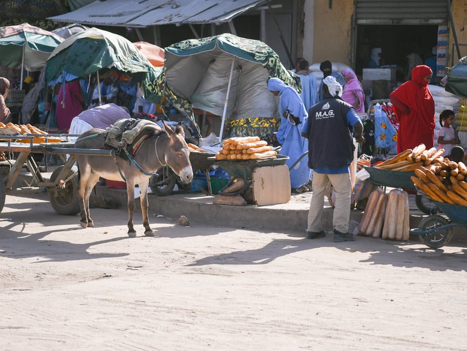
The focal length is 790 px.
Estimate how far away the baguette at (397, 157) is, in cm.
928.1
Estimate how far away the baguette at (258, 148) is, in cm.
1057.0
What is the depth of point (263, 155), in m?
10.523
